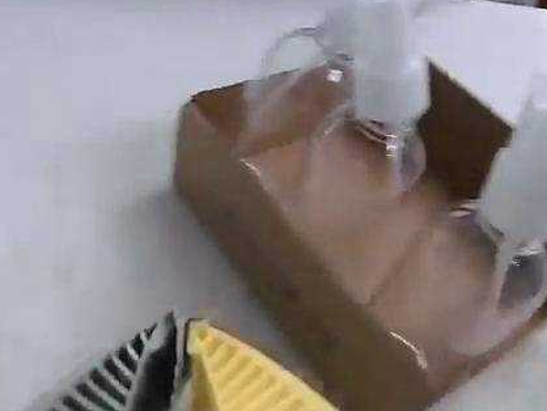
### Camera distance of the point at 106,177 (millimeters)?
The point at 106,177 appears at a camera distance of 317 mm.

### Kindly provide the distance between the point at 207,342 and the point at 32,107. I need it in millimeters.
distance from the point at 207,342 to the point at 32,107 is roughly 264 mm

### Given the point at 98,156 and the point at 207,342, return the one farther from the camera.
As for the point at 98,156 and the point at 207,342, the farther away is the point at 98,156.

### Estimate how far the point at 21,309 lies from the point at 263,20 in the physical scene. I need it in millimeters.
Taking depth into account, the point at 263,20 and the point at 21,309 are 292 mm apart.

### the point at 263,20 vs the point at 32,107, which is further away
Between the point at 263,20 and the point at 32,107, the object deeper in the scene is the point at 263,20.

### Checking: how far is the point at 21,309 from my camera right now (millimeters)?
The point at 21,309 is at a depth of 260 mm.

